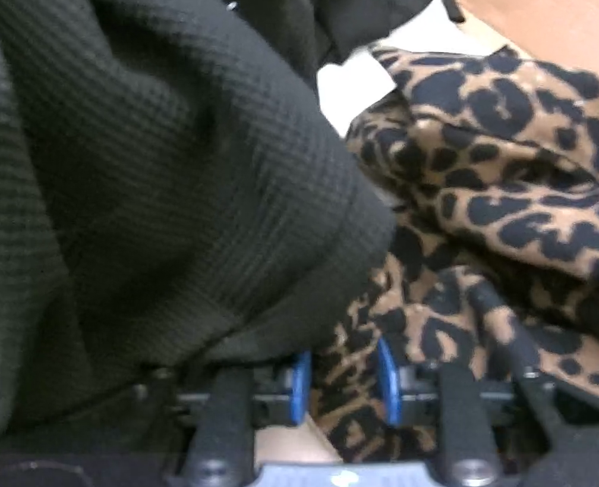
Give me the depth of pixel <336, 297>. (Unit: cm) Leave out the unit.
9.6

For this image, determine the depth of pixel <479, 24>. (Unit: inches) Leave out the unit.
19.5

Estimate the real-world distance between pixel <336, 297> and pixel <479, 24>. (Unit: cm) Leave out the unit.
55.1

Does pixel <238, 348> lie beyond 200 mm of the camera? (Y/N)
N.

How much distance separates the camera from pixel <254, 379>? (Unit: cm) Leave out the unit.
9.9

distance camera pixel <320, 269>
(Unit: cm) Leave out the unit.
9.1

